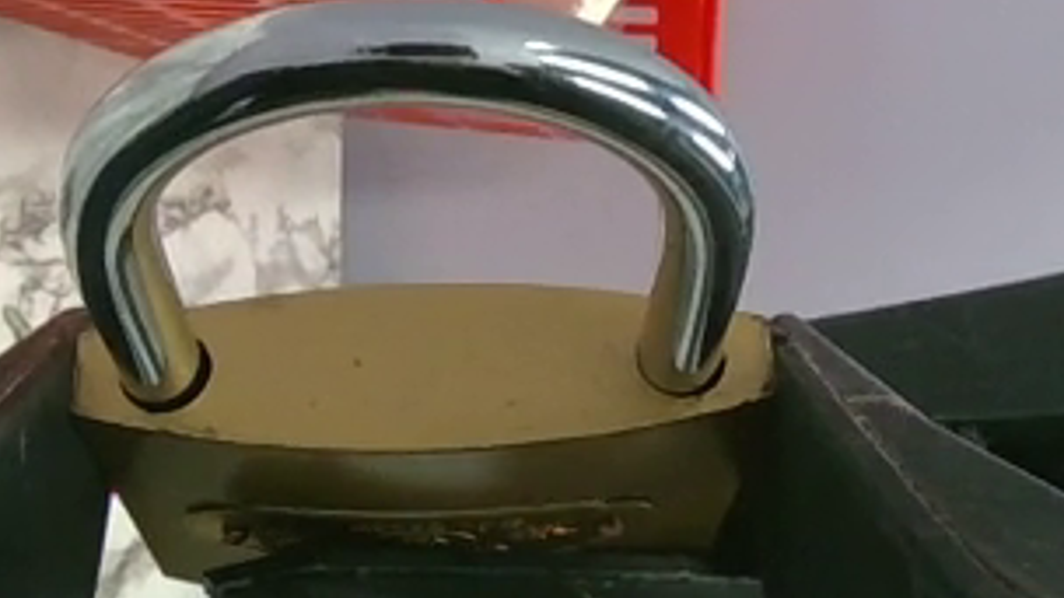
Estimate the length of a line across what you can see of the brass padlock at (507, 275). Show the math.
True size ≈ 5.4 cm
Opposite edges: (85, 297), (742, 264)
Size in pixels = √((742 - 85)² + (297 - 264)²) = 658 px
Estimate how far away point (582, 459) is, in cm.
12.7
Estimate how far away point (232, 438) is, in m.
0.124
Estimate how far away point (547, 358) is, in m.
0.132
